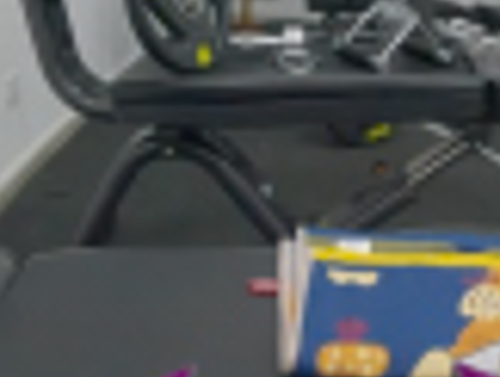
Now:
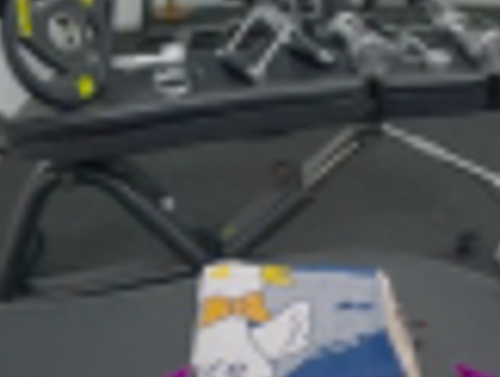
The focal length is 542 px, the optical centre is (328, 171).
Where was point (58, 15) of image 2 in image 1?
out of view
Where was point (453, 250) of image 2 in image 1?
out of view
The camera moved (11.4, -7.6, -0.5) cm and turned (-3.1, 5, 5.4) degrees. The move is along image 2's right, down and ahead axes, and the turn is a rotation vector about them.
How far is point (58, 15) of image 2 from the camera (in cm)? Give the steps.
In image 1: out of view, so can't triangulate
Depth ~ 84.9 cm
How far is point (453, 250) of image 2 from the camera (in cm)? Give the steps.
In image 1: out of view, so can't triangulate
Depth ~ 155.1 cm
